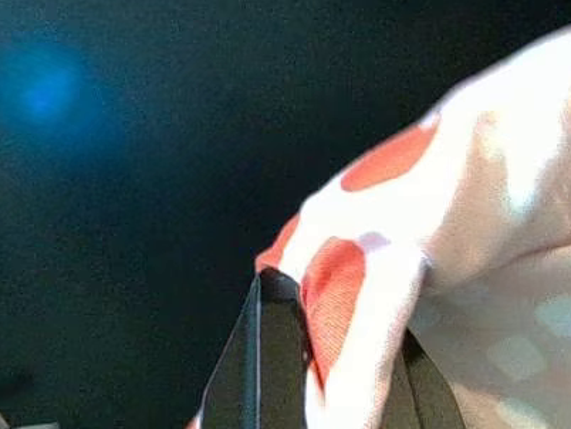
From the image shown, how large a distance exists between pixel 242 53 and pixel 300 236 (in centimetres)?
46.7

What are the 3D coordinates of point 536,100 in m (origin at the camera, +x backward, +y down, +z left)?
(-0.093, -0.018, -0.040)

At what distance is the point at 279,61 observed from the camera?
1.768ft

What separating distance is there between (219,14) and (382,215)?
47.8 centimetres

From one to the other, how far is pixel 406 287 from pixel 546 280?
0.121 feet

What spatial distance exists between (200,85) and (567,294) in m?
0.465

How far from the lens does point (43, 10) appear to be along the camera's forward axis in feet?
1.600

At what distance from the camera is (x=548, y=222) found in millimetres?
90

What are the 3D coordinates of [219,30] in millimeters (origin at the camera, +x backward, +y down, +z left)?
(-522, -168, 61)

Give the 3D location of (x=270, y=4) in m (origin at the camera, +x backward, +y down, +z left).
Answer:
(-0.528, -0.194, 0.014)

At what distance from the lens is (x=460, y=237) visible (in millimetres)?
82

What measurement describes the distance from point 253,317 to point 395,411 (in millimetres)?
23

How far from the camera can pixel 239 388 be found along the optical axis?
0.076 meters

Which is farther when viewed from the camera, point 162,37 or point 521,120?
point 162,37

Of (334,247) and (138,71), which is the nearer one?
(334,247)

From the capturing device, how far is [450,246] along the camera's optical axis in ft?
0.266

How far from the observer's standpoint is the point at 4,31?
0.485 metres

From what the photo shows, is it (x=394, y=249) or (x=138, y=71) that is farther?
(x=138, y=71)

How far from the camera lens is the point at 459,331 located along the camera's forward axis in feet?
0.340

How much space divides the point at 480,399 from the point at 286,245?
0.044 m

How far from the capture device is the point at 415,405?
7.3 cm
